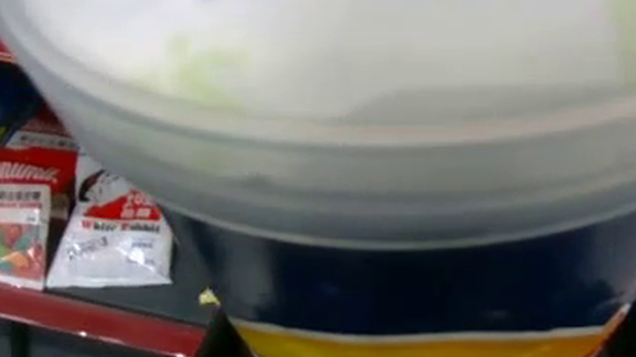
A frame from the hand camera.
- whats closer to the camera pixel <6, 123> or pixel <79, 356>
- pixel <6, 123>
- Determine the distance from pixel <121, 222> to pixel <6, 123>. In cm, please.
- 24.4 cm
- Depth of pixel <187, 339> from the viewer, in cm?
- 70.4 cm
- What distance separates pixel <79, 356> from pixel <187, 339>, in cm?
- 49.0 cm
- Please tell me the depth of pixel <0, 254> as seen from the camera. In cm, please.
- 73.3 cm
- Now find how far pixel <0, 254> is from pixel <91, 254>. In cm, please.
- 10.5 cm
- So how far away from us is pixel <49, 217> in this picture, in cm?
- 74.7 cm
